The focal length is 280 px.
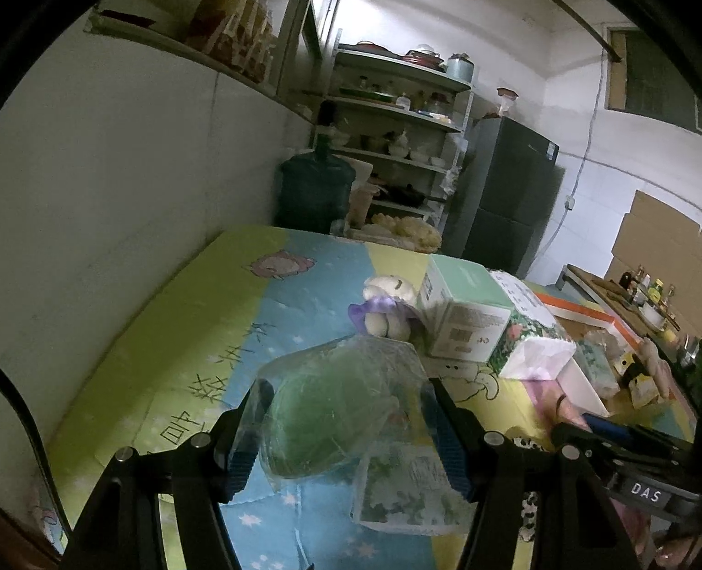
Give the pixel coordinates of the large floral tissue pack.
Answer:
(533,338)

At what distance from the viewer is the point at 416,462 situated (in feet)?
0.41

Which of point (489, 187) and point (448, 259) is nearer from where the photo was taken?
point (448, 259)

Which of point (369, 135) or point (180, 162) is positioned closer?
point (180, 162)

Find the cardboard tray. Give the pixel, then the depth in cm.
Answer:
[581,311], 36.0 cm

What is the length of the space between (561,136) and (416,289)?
2456 mm

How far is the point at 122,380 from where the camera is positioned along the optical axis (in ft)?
0.49

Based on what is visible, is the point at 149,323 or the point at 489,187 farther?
the point at 489,187

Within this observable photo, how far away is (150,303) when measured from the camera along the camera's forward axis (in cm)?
23.1

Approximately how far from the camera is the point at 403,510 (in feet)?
0.32

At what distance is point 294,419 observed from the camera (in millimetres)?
83

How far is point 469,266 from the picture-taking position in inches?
10.77

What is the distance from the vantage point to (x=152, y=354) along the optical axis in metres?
0.18

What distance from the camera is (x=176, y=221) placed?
11.37 inches

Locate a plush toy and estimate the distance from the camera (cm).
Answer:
[387,306], 24.4 cm

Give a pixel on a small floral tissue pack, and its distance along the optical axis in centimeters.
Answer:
(410, 491), 10.7 centimeters

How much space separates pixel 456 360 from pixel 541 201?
2.17 metres

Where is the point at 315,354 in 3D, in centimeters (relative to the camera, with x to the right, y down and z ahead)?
(-1.4, 2.6, 10.5)

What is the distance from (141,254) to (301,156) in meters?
0.80

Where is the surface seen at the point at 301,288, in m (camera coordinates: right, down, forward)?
(-0.054, 0.004, 0.304)

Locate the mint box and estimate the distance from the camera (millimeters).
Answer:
[465,306], 211 millimeters

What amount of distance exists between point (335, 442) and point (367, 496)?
2.25 inches
